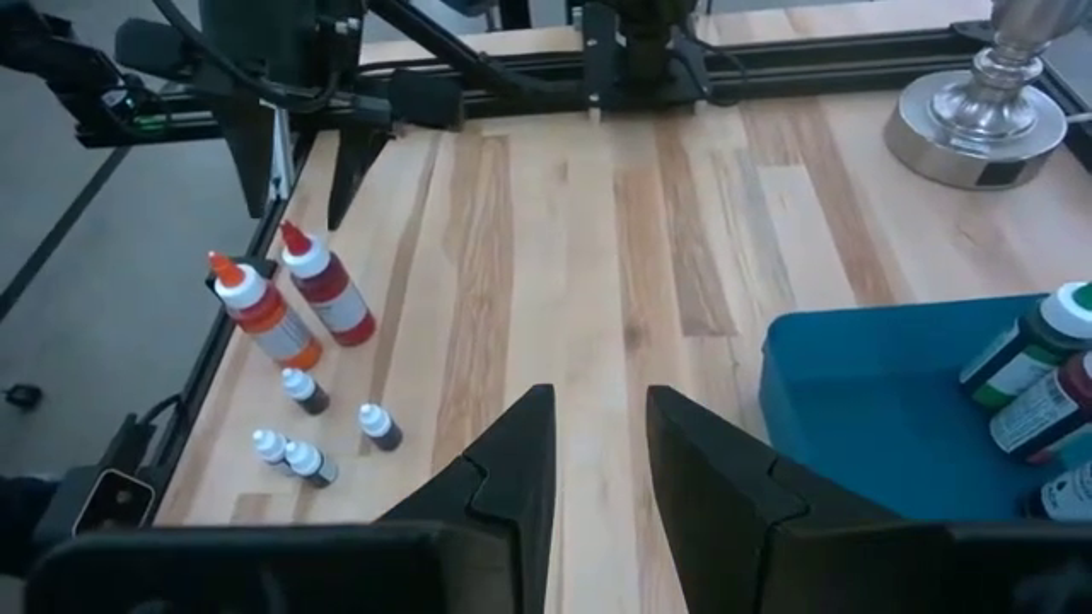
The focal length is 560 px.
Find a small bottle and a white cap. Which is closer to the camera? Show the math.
Small bottle: pixel (260, 309), depth ≈ 36.7 cm
White cap: pixel (1067, 316), depth ≈ 28.6 cm
Compare the depths: 28.6 < 36.7
Closer to the camera: white cap
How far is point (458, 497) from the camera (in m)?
0.064
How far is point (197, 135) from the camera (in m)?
0.627
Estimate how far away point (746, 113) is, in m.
0.557
